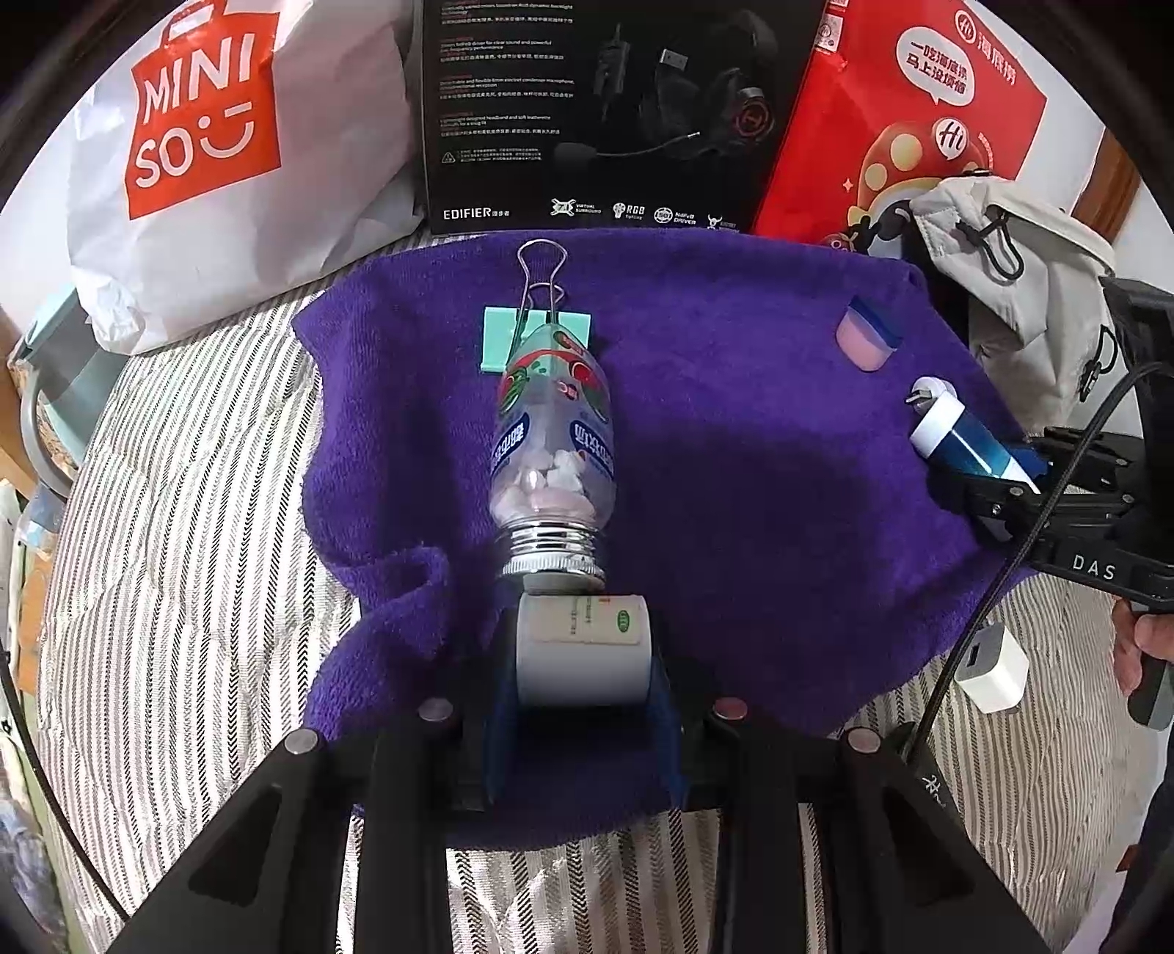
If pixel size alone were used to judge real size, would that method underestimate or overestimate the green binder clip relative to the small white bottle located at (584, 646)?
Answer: Underestimate
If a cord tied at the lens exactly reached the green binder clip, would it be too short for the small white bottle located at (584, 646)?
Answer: No
